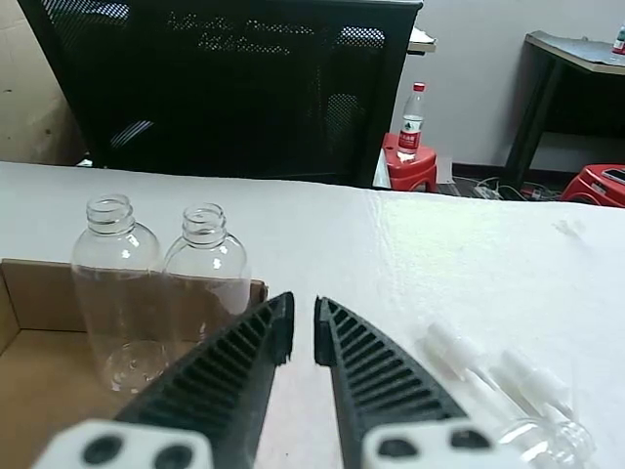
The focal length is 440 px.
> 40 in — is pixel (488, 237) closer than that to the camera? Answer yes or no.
Yes.
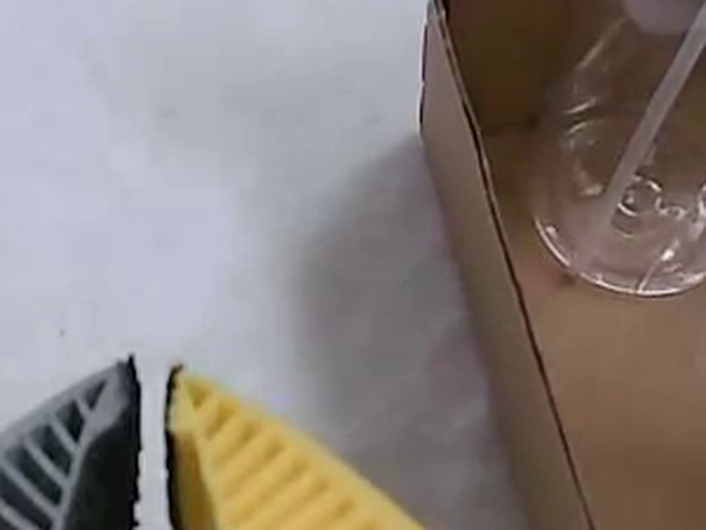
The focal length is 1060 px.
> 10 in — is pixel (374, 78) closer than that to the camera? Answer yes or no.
Yes.
